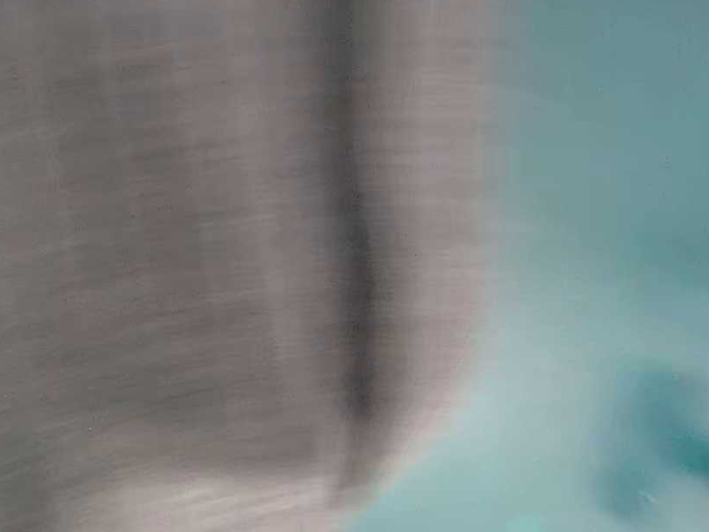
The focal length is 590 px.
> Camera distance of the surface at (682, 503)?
Roughly 22.0 cm from the viewpoint.
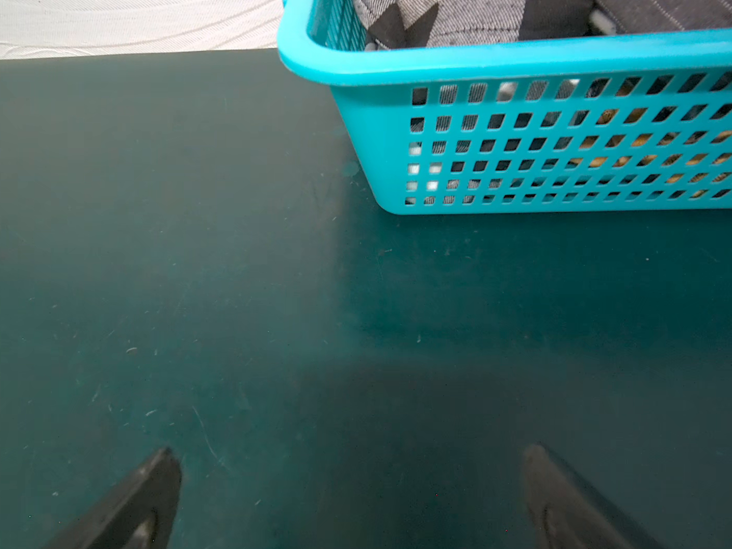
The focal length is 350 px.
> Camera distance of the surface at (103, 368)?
Roughly 17.3 cm from the viewpoint.
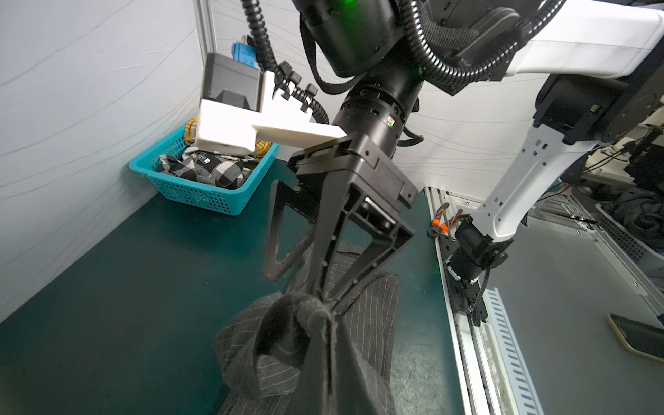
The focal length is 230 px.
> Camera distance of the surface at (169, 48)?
Roughly 54.9 cm from the viewpoint.
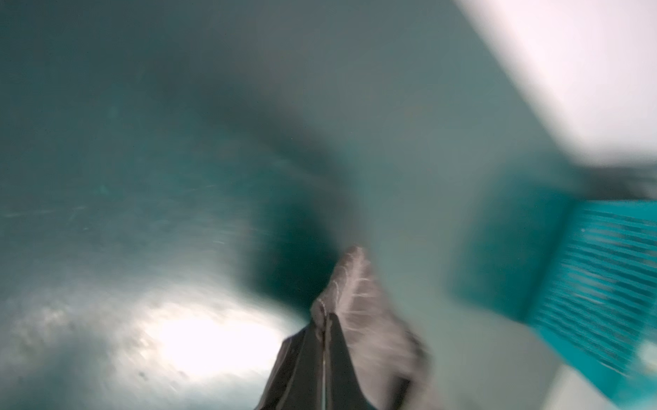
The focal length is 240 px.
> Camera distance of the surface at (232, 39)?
Roughly 11.8 cm from the viewpoint.
